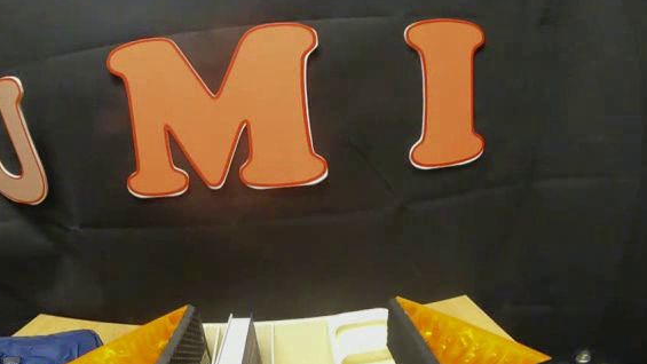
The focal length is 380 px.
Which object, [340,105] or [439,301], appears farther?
[439,301]

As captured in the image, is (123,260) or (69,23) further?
(123,260)

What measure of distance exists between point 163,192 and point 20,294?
54.5cm

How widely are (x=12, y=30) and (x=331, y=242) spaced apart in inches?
30.09

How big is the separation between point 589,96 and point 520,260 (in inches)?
16.91

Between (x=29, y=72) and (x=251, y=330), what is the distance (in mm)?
609

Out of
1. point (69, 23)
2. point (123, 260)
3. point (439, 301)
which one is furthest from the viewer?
point (439, 301)

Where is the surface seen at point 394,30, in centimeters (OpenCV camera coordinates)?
(12.3, -27.6, 54.6)

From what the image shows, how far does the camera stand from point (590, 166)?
62.7 centimetres

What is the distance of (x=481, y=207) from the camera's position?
68.0 centimetres

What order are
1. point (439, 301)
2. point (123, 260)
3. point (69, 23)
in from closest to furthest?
1. point (69, 23)
2. point (123, 260)
3. point (439, 301)

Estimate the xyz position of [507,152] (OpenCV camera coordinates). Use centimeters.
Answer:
(36.0, -5.6, 64.9)

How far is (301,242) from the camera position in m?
0.657

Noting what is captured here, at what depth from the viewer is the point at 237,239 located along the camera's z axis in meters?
0.640

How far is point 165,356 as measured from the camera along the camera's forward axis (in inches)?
3.90

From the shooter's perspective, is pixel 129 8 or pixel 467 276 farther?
pixel 467 276

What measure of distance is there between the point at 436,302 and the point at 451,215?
0.807 ft

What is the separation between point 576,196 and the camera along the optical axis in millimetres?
655

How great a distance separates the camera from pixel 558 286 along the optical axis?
73.1 cm

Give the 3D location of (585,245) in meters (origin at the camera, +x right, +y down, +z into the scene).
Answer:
(0.609, 0.178, 0.678)

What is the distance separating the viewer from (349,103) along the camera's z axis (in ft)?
1.878

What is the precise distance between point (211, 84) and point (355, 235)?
39.0cm

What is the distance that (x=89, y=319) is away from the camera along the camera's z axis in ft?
2.248
